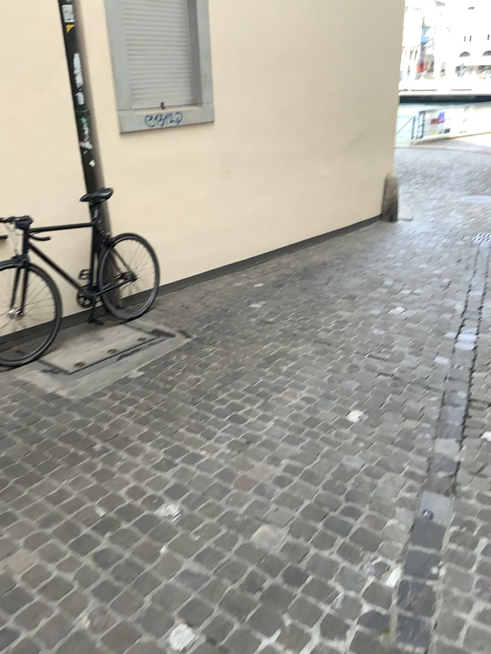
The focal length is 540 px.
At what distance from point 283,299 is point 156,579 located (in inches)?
126

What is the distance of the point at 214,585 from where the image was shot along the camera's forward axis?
1829 mm

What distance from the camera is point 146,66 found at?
13.9 ft

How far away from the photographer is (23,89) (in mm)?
3451

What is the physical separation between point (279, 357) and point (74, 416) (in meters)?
1.39

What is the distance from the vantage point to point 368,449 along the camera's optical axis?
262cm

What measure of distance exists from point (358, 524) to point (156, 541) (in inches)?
30.8

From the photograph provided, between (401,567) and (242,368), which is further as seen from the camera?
(242,368)

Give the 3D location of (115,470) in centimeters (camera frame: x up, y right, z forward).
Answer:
(-68, -58, 245)

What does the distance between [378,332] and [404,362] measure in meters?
0.56

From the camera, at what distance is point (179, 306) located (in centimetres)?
461

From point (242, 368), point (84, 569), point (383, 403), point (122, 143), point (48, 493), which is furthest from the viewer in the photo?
point (122, 143)

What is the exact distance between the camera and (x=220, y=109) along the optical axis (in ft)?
16.2

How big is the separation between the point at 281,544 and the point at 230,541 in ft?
0.62

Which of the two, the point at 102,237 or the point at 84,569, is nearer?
the point at 84,569

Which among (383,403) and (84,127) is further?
(84,127)

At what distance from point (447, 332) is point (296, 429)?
193cm

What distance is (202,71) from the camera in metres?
4.72

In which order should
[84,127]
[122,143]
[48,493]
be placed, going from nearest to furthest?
[48,493], [84,127], [122,143]

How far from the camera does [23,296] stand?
3.63 meters

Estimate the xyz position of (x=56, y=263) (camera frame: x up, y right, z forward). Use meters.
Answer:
(0.41, -1.38, 3.97)

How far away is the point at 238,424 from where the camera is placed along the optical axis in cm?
283

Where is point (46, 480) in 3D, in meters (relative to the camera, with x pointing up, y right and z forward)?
(-0.70, -0.87, 2.38)
